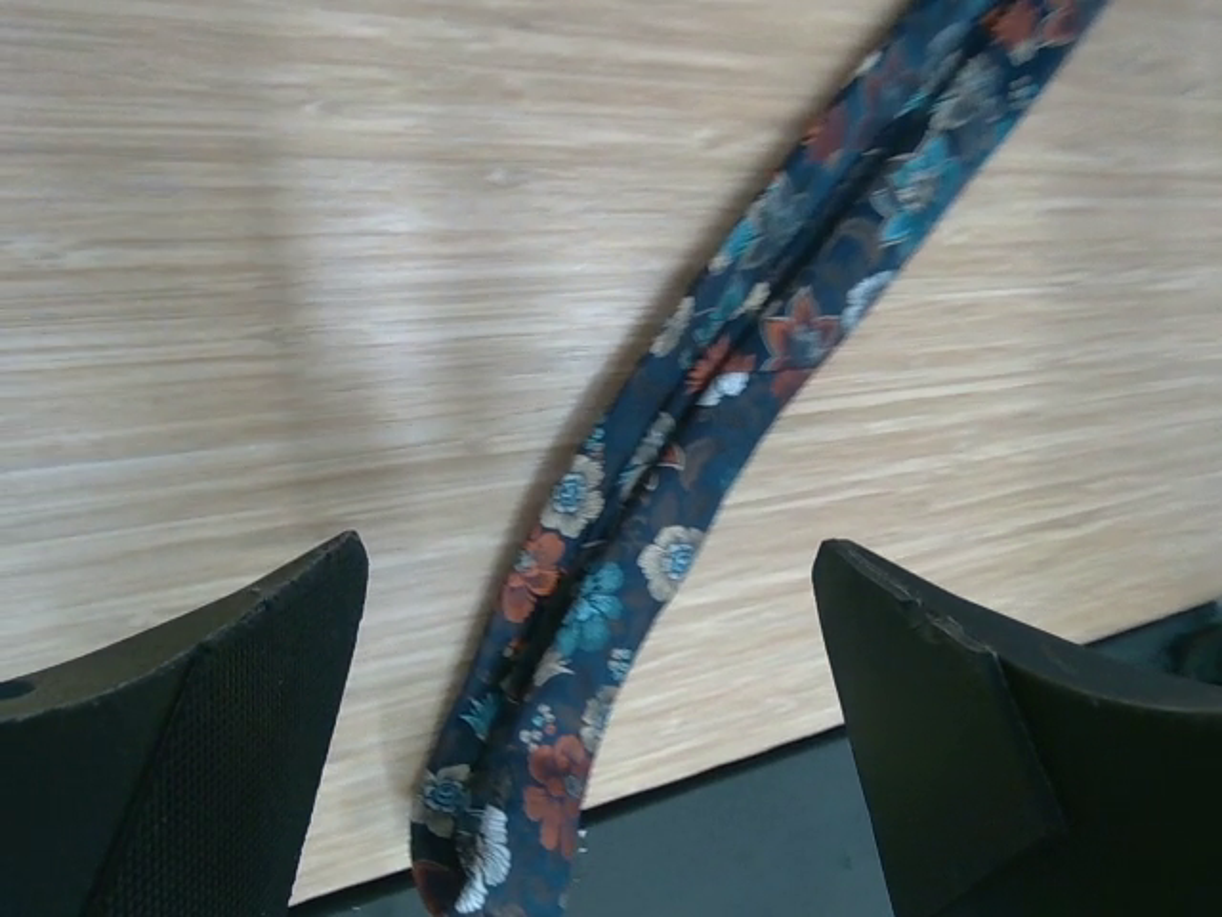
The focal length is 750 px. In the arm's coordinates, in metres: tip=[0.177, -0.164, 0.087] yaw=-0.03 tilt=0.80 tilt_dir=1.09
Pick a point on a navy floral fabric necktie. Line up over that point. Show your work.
Navy floral fabric necktie: pixel (930, 104)
Going straight down, the gripper lands at: (491, 483)
Gap right in the image ≈ 0.147 m
Gap up in the image ≈ 0.117 m
Image right, in the arm's axes = (cos(yaw), sin(yaw)) = (cos(-0.03), sin(-0.03)) = (1.000, -0.030)
Image up, in the arm's axes = (-sin(yaw), cos(yaw)) = (0.030, 1.000)
Move = gap right × image right + gap up × image up = 0.147 × (1.000, -0.030) + 0.117 × (0.030, 1.000) = (0.151, 0.113) m
Goal = tip + move = (0.177, -0.164) + (0.151, 0.113) = (0.328, -0.051) m
Distance to move = √(0.151² + 0.113²) = 0.189 m
Lined up before moving (within 0.02 m)? 0.189 ≥ 0.02, so no
